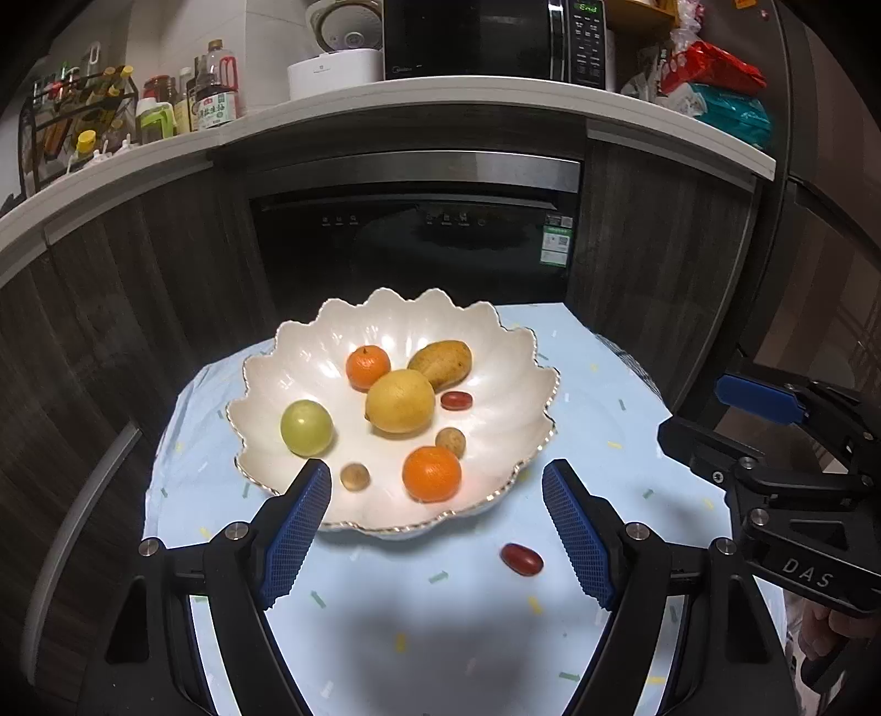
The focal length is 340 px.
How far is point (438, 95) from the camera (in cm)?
34.2
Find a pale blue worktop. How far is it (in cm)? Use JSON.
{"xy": [605, 418], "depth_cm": 31.7}
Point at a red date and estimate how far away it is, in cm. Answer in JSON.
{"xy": [521, 558], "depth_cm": 20.8}
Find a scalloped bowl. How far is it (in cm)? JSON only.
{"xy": [528, 358], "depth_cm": 31.1}
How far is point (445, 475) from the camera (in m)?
0.236
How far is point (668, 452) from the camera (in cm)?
12.0
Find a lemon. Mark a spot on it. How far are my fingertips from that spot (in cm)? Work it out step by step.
Where the fingertips would meet: at (436, 462), depth ≈ 13.1 cm
Lemon: at (400, 400), depth ≈ 27.8 cm
Forward = object depth - fingertip depth = 27.8 - 13.1 = 14.7 cm
Right of the fingertips ≈ -3.0 cm
Down from the fingertips ≈ -1.3 cm
Distance = √(forward² + right² + down²) = √(14.7² + (-3.0)² + (-1.3)²) = 15.1 cm
